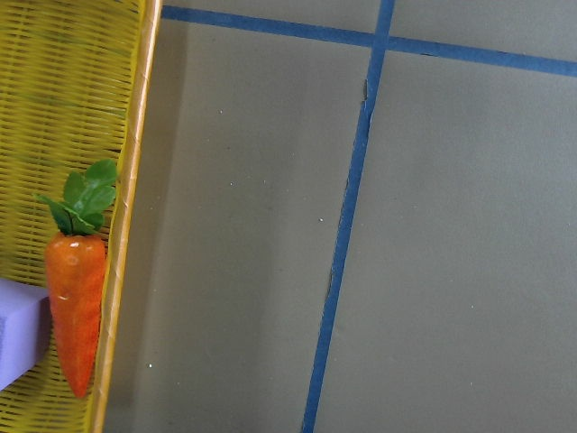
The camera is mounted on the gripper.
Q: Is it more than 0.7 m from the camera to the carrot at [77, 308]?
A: no
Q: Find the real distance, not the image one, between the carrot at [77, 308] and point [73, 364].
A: It comes to 0.052 m.
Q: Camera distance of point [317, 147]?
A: Looks like 0.324 m.
